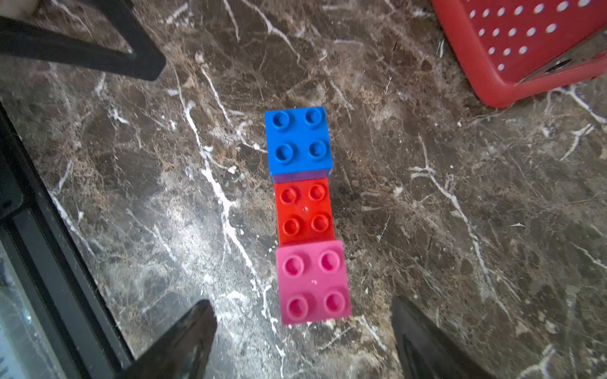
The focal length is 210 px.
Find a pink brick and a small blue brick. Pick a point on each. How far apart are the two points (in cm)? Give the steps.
Pink brick: at (310, 265), depth ≈ 9.8 cm
Small blue brick: at (300, 159), depth ≈ 10.5 cm
Gap in the image plane ≈ 4.6 cm
Depth gap = 10.5 - 9.8 = 0.7 cm
Total distance = √(gap in the image plane² + depth gap²) = √(4.6² + 0.7²) = 4.7 cm
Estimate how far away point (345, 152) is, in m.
0.269
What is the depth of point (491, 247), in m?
0.257
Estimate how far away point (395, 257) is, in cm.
25.1
